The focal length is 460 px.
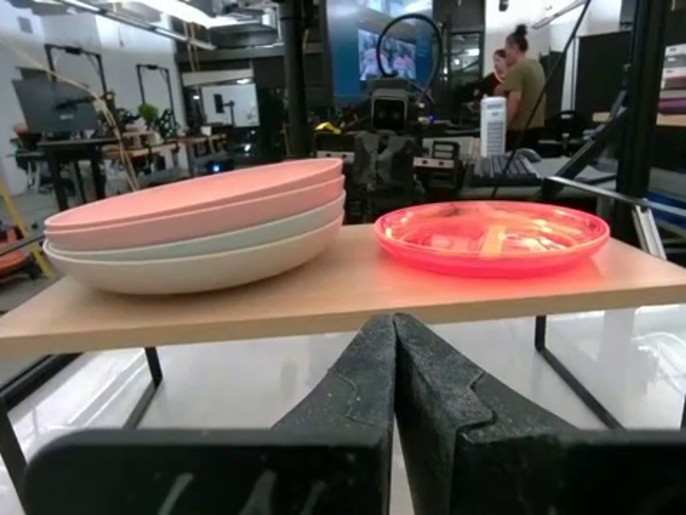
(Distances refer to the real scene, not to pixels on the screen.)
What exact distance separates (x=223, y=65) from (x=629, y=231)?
4224mm

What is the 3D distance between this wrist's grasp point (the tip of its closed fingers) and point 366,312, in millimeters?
132

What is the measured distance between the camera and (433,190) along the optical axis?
58.6cm

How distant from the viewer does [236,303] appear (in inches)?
10.16

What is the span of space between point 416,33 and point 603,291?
48.03 inches

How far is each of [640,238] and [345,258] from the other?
21.04 inches

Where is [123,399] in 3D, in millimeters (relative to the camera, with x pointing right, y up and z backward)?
(-203, -132, -429)

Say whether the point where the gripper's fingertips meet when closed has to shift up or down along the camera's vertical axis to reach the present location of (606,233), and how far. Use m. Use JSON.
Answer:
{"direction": "up", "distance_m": 0.034}

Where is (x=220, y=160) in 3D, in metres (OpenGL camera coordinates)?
(-1.144, 0.905, -4.374)

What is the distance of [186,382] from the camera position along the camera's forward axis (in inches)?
17.85

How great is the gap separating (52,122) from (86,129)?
9.05 inches

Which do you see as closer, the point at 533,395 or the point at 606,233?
the point at 606,233

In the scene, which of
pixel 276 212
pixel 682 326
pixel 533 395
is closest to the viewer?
pixel 276 212

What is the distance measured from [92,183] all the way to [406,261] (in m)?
4.139

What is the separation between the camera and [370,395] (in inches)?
2.64

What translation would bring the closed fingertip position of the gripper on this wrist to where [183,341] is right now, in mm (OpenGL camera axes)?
(-94, -23, -130)

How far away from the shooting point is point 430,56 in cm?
139.3

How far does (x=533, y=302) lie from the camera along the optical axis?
244 mm

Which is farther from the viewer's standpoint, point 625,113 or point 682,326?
point 625,113

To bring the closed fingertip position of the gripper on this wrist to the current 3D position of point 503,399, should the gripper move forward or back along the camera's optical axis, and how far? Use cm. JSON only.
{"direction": "back", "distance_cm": 4.5}

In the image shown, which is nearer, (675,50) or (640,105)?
(640,105)

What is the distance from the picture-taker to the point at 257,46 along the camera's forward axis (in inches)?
168.19

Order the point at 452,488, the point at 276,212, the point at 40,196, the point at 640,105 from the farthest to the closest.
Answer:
1. the point at 40,196
2. the point at 640,105
3. the point at 276,212
4. the point at 452,488

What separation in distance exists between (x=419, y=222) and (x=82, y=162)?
4.065 metres

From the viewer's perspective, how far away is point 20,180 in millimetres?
4265

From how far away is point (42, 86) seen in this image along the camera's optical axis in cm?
343.5

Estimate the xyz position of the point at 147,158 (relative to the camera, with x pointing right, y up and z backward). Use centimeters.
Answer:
(-164.1, 83.6, -392.3)
